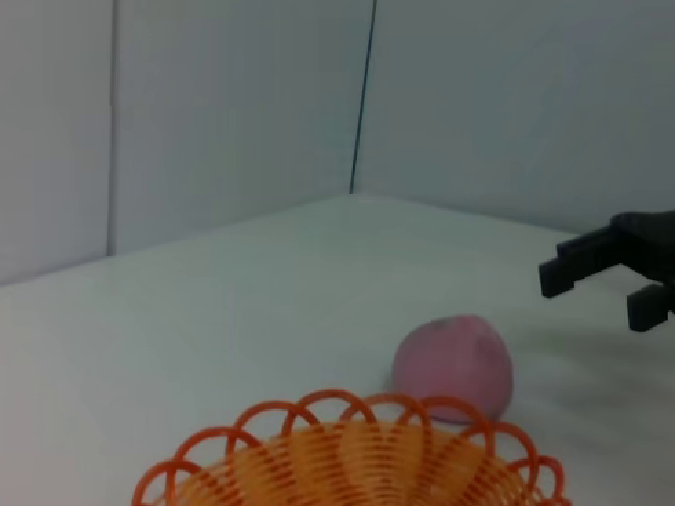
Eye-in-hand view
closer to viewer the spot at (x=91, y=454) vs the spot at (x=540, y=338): The spot at (x=91, y=454)
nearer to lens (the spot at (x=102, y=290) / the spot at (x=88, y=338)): The spot at (x=88, y=338)
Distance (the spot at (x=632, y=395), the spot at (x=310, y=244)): 0.303m
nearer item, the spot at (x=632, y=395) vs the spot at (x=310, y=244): The spot at (x=632, y=395)
